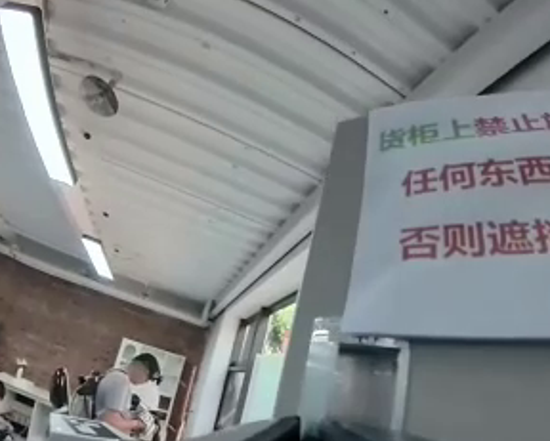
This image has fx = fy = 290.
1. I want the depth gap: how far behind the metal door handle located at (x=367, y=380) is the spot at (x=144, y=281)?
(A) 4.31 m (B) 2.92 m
A
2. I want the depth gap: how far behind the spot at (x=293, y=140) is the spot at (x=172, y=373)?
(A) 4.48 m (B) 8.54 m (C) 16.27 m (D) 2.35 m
D
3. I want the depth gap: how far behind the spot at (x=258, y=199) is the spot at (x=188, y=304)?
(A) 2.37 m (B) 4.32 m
A
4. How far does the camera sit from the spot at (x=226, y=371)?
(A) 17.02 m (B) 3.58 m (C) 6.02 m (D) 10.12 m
B
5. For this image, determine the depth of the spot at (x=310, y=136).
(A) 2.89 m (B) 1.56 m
B
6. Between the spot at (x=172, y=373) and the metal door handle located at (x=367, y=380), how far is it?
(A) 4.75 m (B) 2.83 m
A
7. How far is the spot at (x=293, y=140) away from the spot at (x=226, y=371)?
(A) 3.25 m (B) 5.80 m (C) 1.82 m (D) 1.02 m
A
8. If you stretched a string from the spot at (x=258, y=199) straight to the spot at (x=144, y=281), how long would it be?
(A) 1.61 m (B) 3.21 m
B
